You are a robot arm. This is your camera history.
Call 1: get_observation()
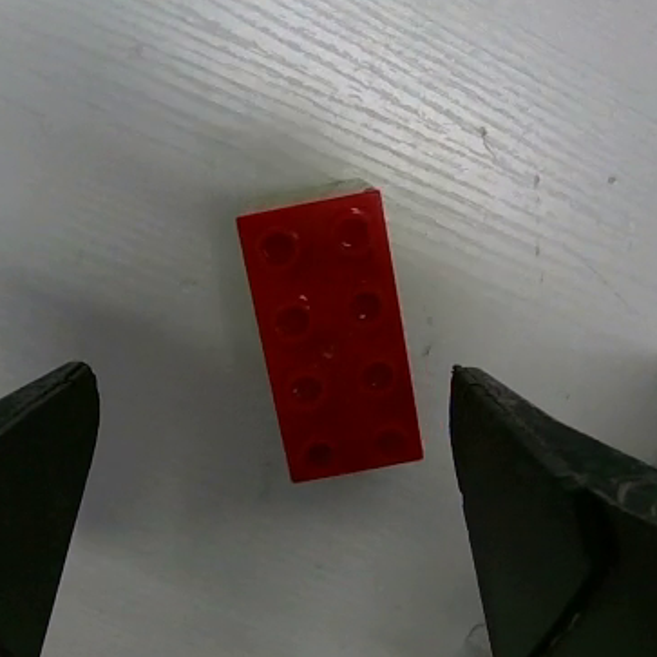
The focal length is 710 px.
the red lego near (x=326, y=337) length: 0.063m
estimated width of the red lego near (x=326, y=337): 0.031m
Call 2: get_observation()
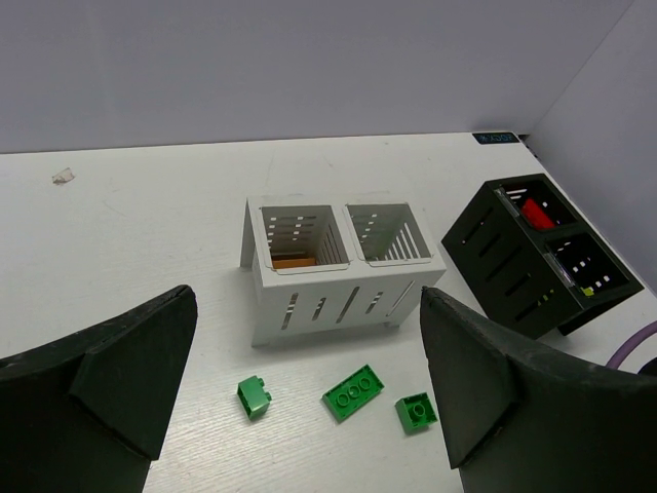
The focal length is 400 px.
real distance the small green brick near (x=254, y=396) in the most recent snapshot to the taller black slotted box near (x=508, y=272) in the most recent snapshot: 0.337m
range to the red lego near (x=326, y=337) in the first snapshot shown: 0.156m
